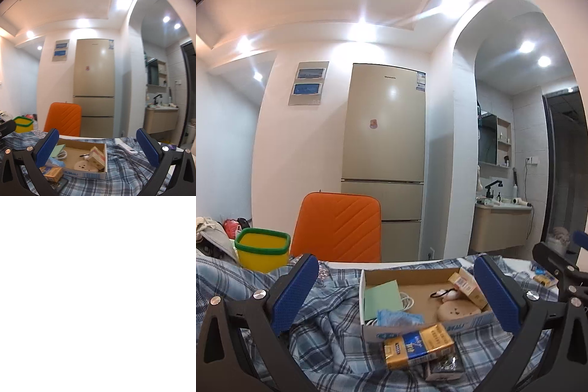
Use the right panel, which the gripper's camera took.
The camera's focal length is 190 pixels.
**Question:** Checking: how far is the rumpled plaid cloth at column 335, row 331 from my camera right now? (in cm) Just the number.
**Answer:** 21.5

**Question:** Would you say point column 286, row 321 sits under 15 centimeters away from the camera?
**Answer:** Yes.

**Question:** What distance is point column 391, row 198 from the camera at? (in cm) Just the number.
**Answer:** 115.8

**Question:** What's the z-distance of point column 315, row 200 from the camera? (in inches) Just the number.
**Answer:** 28.3

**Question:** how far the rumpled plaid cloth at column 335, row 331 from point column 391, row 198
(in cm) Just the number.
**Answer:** 96.5

